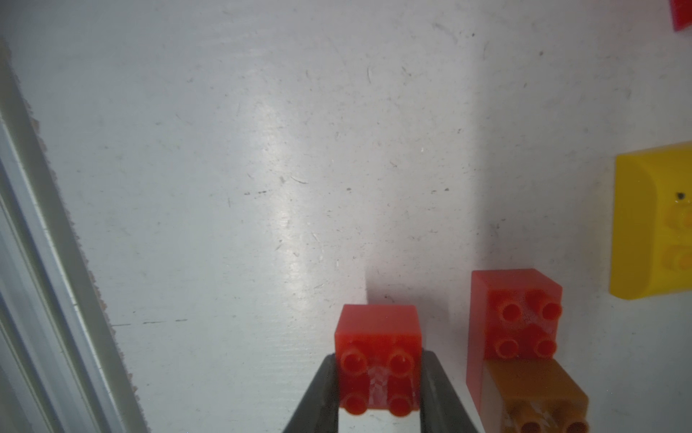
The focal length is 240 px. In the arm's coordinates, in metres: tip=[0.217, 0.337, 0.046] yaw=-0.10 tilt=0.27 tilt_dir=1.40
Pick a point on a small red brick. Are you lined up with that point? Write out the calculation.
Small red brick: at (378, 338)
Spot straight below the gripper: (370, 363)
Gap right in the image ≈ 0.001 m
Gap up in the image ≈ 0.016 m
Image right, in the arm's axes = (cos(yaw), sin(yaw)) = (cos(-0.10), sin(-0.10)) = (0.995, -0.100)
Image up, in the arm's axes = (-sin(yaw), cos(yaw)) = (0.100, 0.995)
Move = gap right × image right + gap up × image up = 0.001 × (0.995, -0.100) + 0.016 × (0.100, 0.995) = (0.003, 0.016) m
Target = tip + move = (0.217, 0.337) + (0.003, 0.016) = (0.220, 0.353) m
Distance to move = √(0.003² + 0.016²) = 0.016 m
Lined up (within 0.02 m)? 0.016 < 0.02, so yes
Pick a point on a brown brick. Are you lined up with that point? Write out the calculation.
Brown brick: at (536, 389)
Spot straight below the gripper: (370, 363)
Gap right in the image ≈ 0.062 m
Gap up in the image ≈ -0.005 m
Image right, in the arm's axes = (cos(yaw), sin(yaw)) = (cos(-0.10), sin(-0.10)) = (0.995, -0.100)
Image up, in the arm's axes = (-sin(yaw), cos(yaw)) = (0.100, 0.995)
Move = gap right × image right + gap up × image up = 0.062 × (0.995, -0.100) + (-0.005) × (0.100, 0.995) = (0.061, -0.011) m
Target = tip + move = (0.217, 0.337) + (0.061, -0.011) = (0.278, 0.326) m
Distance to move = √(0.061² + (-0.011)²) = 0.062 m
Lined up (within 0.02 m)? 0.062 ≥ 0.02, so no
